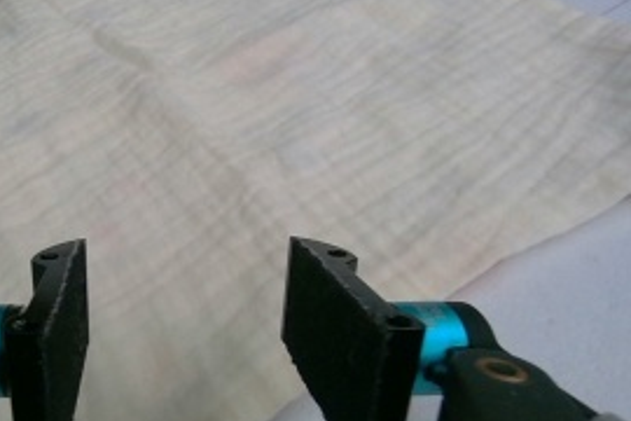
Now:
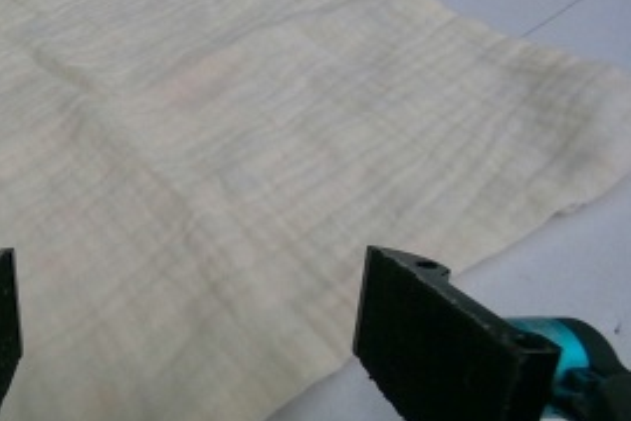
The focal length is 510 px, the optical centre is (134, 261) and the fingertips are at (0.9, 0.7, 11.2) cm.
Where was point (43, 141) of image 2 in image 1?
[102, 117]
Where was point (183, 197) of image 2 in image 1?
[239, 172]
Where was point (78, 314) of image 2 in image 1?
[135, 279]
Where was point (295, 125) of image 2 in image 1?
[354, 104]
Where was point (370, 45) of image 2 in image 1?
[435, 24]
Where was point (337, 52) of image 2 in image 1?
[400, 32]
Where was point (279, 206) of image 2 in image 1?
[335, 183]
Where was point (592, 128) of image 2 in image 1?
out of view
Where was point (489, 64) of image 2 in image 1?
[563, 42]
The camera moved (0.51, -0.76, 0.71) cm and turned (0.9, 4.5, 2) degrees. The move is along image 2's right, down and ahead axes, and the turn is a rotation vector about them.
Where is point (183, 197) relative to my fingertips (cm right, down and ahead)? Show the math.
Match in image 1: (239, 172)
Lens distortion: small
With the camera's turn undone = (239, 172) rotated by (-0.9, -4.5, -2) degrees = (195, 178)
Shift in y = 178 - 197 = -19 px
Pixels from centre = 178 - 261 = -83 px
Depth = (focal length * move down - pixels from centre * move ahead) / shift = (510 * (-0.76) - (-83) * 0.71) / (-19) = (-387.6 - (-58.93)) / (-19) = -328.67 / (-19) = 17.3 cm
Right of the camera = (x - centre x) * depth / focal length = (183 - 134) * 17.3 / 510 = 1.7 cm
Down from the camera = (y - centre y) * depth / focal length = (197 - 261) * 17.3 / 510 = -2.2 cm
From the fingertips = (right, down, depth) - fingertips = (1.7, -2.2, 17.3) - (0.9, 0.7, 11.2) = (0.8, -2.9, 6.1) cm
Would closing now pinch that exact spot? no
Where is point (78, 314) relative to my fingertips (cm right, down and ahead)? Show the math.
Match in image 1: (135, 279)
Lens distortion: small
With the camera's turn undone = (135, 279) rotated by (-0.9, -4.5, -2) degrees = (96, 288)
Shift in y = 288 - 314 = -26 px
Pixels from centre = 288 - 261 = 27 px
Depth = (focal length * move down - pixels from centre * move ahead) / shift = (510 * (-0.76) - 27 * 0.71) / (-26) = (-387.6 - 19.17) / (-26) = -406.77 / (-26) = 15.6 cm
Right of the camera = (x - centre x) * depth / focal length = (78 - 134) * 15.6 / 510 = -1.7 cm
Down from the camera = (y - centre y) * depth / focal length = (314 - 261) * 15.6 / 510 = 1.6 cm
From the fingertips = (right, down, depth) - fingertips = (-1.7, 1.6, 15.6) - (0.9, 0.7, 11.2) = (-2.6, 0.9, 4.4) cm
Would closing now pinch that exact spot? no
